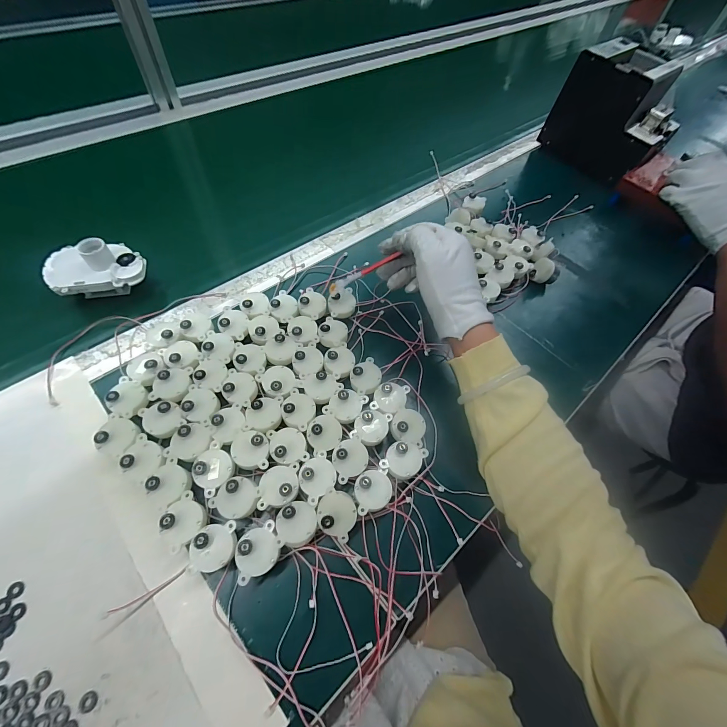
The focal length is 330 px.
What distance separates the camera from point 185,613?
0.817 ft

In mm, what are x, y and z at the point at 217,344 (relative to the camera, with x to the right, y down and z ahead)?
(-151, -20, 342)

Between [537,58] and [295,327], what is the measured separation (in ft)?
8.00

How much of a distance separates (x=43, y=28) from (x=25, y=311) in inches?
25.90

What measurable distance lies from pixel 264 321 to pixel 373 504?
0.713ft

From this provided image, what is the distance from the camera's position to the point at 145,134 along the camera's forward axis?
622 mm

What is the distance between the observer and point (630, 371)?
0.58 metres

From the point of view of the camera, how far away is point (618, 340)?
408 mm

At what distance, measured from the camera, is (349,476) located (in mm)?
289

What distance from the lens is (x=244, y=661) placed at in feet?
0.78

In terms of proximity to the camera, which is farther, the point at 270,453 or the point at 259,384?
the point at 259,384

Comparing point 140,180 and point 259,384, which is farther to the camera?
point 140,180

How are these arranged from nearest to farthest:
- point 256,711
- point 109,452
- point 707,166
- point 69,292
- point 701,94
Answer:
point 256,711, point 109,452, point 69,292, point 707,166, point 701,94

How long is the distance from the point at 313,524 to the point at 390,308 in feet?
0.83

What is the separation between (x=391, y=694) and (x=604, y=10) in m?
2.15

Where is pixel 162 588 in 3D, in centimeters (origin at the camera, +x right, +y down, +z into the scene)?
(-15.6, 17.5, 25.8)

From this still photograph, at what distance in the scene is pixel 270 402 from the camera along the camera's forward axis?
0.32 meters

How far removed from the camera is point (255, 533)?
256mm

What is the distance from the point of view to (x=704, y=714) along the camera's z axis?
16.4 cm

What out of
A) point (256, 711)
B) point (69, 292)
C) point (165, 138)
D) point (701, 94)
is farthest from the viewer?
point (701, 94)

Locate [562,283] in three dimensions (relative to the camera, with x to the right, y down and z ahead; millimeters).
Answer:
(273, -110, 456)

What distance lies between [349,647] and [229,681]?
0.09 metres

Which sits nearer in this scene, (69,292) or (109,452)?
(109,452)
